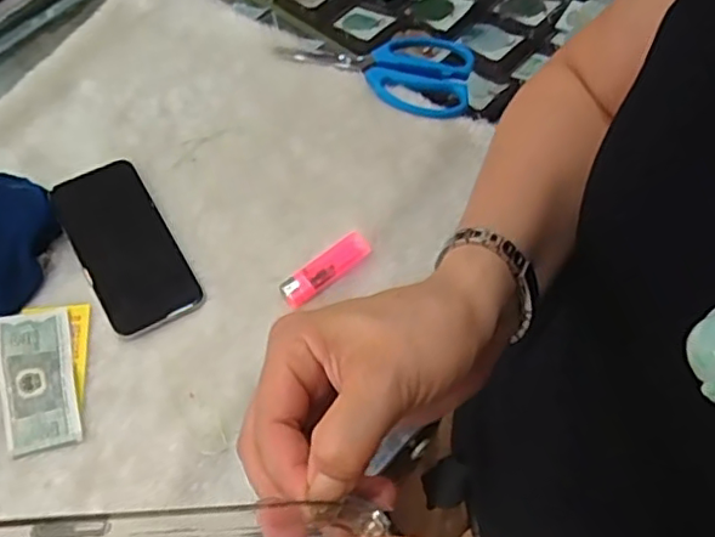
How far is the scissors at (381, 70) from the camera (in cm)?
64.5
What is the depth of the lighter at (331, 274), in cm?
55.4
